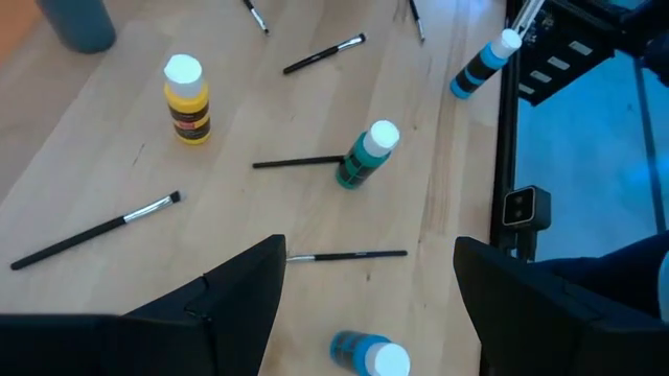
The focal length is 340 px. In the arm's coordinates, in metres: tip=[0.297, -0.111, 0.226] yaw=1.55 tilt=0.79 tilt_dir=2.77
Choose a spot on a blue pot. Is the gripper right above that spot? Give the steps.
Blue pot: pixel (368, 356)
Where the gripper would land: (266, 300)
Offset right in the picture ≈ 0.065 m
Offset up in the picture ≈ -0.043 m
Picture right, in the arm's axes = (cos(yaw), sin(yaw)) = (cos(1.55), sin(1.55)) = (0.021, 1.000)
Picture up, in the arm's axes = (-sin(yaw), cos(yaw)) = (-1.000, 0.021)
Move = offset right × picture right + offset up × picture up = 0.065 × (0.021, 1.000) + (-0.043) × (-1.000, 0.021) = (0.044, 0.064) m
Target = tip + move = (0.297, -0.111) + (0.044, 0.064) = (0.341, -0.047) m
Distance to move = √(0.044² + 0.064²) = 0.078 m
Lined up (within 0.02 m)? 0.078 ≥ 0.02, so no
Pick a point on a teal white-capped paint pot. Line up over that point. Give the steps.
Teal white-capped paint pot: pixel (365, 157)
Where the gripper would land: (266, 300)
Offset right in the picture ≈ 0.068 m
Offset up in the picture ≈ 0.122 m
Picture right, in the arm's axes = (cos(yaw), sin(yaw)) = (cos(1.55), sin(1.55)) = (0.021, 1.000)
Picture up, in the arm's axes = (-sin(yaw), cos(yaw)) = (-1.000, 0.021)
Move = offset right × picture right + offset up × picture up = 0.068 × (0.021, 1.000) + 0.122 × (-1.000, 0.021) = (-0.121, 0.071) m
Target = tip + move = (0.297, -0.111) + (-0.121, 0.071) = (0.176, -0.040) m
Distance to move = √((-0.121)² + 0.071²) = 0.140 m
Already lined up (within 0.02 m)? 0.140 ≥ 0.02, so no
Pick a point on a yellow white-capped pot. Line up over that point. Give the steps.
Yellow white-capped pot: pixel (186, 100)
Where the gripper would land: (266, 300)
Offset right in the picture ≈ -0.087 m
Offset up in the picture ≈ 0.146 m
Picture right, in the arm's axes = (cos(yaw), sin(yaw)) = (cos(1.55), sin(1.55)) = (0.021, 1.000)
Picture up, in the arm's axes = (-sin(yaw), cos(yaw)) = (-1.000, 0.021)
Move = offset right × picture right + offset up × picture up = -0.087 × (0.021, 1.000) + 0.146 × (-1.000, 0.021) = (-0.148, -0.084) m
Target = tip + move = (0.297, -0.111) + (-0.148, -0.084) = (0.149, -0.195) m
Distance to move = √((-0.148)² + (-0.084)²) = 0.170 m
Already lined up (within 0.02 m)? 0.170 ≥ 0.02, so no
